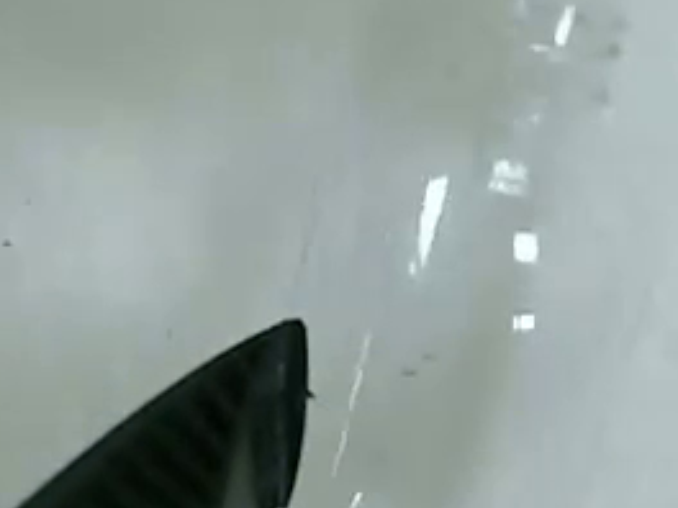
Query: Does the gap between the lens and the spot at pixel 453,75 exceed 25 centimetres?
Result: no
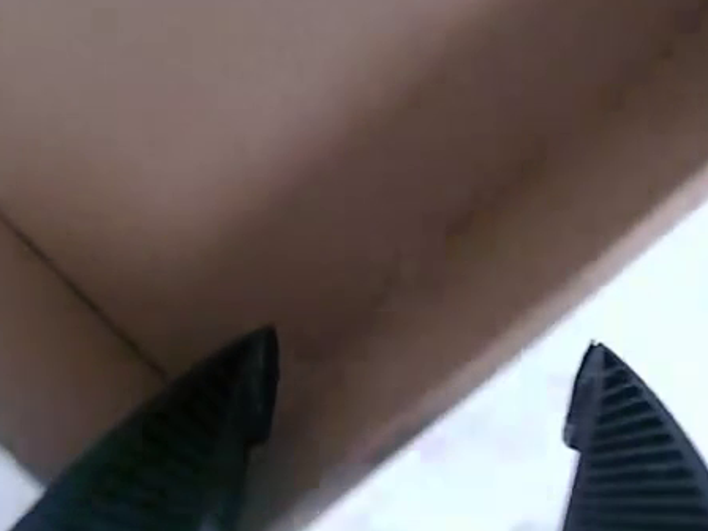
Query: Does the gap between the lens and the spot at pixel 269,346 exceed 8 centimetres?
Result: yes
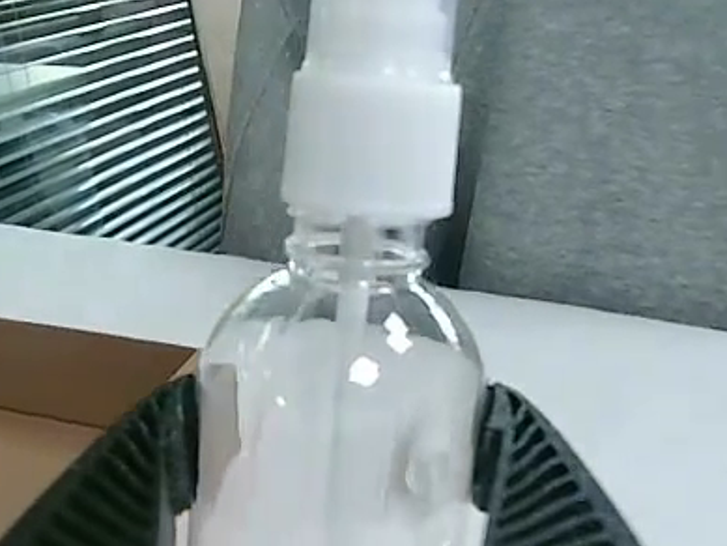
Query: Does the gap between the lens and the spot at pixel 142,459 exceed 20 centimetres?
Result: no
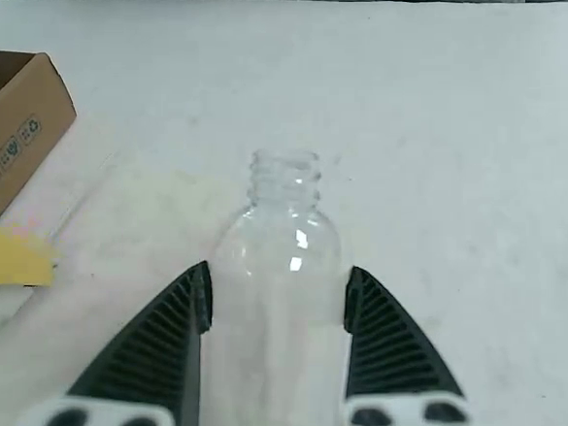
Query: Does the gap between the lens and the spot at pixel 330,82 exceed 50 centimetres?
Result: no
